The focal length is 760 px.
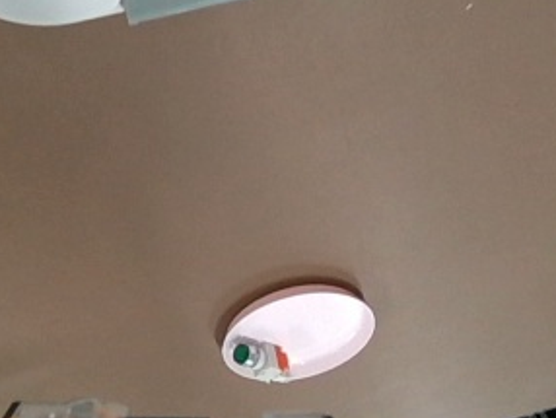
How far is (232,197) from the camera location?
71.4 cm

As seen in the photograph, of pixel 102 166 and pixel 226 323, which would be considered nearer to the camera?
pixel 102 166

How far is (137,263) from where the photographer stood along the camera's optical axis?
29.71 inches

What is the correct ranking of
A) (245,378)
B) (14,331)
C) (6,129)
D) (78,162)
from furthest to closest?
(245,378), (14,331), (78,162), (6,129)

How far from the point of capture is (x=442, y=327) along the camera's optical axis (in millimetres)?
983

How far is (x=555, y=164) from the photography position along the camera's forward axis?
0.78 m

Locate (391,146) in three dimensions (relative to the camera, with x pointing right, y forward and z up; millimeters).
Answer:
(104, 712, 58)

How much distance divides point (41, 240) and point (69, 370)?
0.781 ft

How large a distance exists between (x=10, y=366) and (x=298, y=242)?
360 mm

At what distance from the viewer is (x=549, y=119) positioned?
0.73 metres

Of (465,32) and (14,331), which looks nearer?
(465,32)

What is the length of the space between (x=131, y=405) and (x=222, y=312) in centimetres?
21.6

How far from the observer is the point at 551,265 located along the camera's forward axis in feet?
3.04

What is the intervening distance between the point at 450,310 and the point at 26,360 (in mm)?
513

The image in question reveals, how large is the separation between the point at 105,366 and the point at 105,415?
76.9cm

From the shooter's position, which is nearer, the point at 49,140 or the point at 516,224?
the point at 49,140

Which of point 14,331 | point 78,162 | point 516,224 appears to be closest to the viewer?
point 78,162

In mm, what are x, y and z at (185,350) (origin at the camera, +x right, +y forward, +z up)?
(-111, 894, -169)

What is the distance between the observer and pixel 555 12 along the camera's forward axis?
2.086 ft

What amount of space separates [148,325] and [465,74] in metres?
0.43

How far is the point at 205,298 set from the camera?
826 millimetres

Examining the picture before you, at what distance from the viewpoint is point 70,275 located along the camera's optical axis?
0.74m

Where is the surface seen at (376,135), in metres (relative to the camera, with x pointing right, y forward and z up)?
(0.088, 0.694, 0.067)
